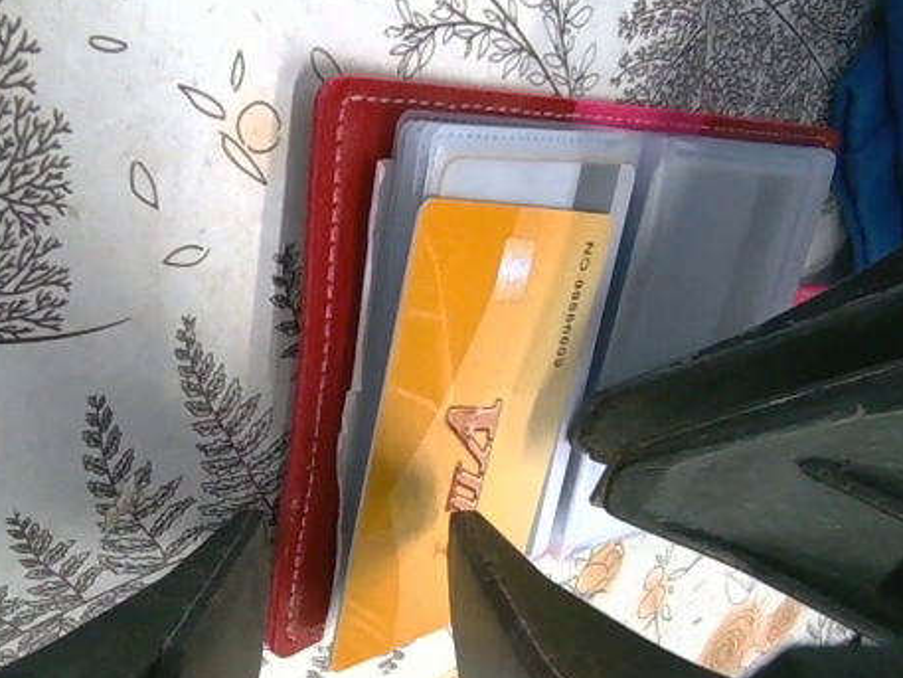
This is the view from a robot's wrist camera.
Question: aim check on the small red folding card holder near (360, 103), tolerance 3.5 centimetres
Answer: No.

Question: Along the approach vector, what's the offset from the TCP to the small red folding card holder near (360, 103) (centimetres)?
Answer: 3.4

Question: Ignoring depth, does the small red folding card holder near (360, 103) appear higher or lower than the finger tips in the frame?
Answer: Higher.

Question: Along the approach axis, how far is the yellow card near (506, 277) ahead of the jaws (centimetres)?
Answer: 2.9

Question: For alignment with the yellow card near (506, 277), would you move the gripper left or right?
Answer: right

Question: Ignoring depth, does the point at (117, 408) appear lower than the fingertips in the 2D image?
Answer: No.

